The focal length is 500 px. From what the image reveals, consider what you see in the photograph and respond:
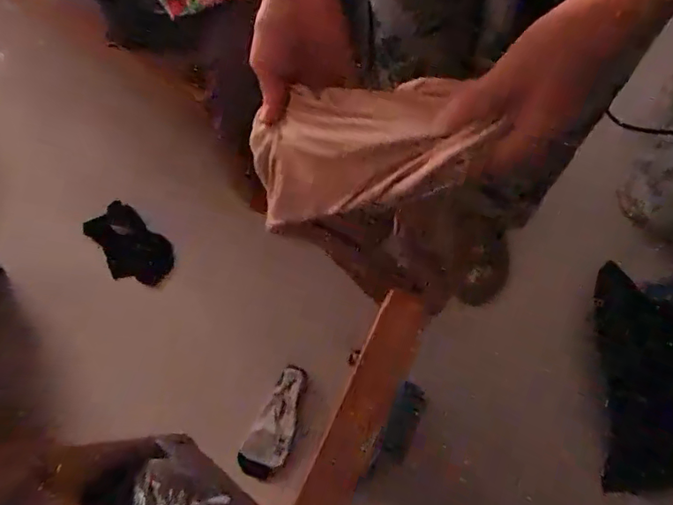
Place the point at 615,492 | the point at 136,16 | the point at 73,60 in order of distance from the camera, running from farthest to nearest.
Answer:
the point at 73,60
the point at 136,16
the point at 615,492

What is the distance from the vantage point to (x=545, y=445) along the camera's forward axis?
62.6cm

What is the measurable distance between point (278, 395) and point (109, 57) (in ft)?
5.96

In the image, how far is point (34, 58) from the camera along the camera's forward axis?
1898 mm

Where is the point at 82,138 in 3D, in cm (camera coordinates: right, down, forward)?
(-95.3, -43.3, 193.2)

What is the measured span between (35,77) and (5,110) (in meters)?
0.22

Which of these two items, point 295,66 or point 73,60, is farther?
point 73,60

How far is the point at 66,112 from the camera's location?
1942mm

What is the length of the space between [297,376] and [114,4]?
30.13 inches

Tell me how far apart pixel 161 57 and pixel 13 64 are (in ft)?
3.68

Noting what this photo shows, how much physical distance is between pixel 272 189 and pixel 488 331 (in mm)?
436

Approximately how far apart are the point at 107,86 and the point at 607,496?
222.9 cm

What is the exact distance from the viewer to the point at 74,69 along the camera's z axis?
203.0cm

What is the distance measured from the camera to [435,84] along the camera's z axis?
37.5 centimetres

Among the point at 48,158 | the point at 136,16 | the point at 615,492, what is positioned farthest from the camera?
the point at 48,158

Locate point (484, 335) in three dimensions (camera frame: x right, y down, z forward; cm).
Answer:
(22.3, 12.3, 74.2)

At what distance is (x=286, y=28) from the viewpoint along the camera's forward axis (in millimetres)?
392

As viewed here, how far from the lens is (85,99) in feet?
6.62

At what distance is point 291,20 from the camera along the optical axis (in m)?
0.39

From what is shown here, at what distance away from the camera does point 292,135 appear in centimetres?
41.3

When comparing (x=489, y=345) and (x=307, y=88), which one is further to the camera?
(x=489, y=345)

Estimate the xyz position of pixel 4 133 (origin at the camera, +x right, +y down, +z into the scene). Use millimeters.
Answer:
(-1098, -397, 1719)

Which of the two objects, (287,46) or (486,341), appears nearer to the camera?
(287,46)
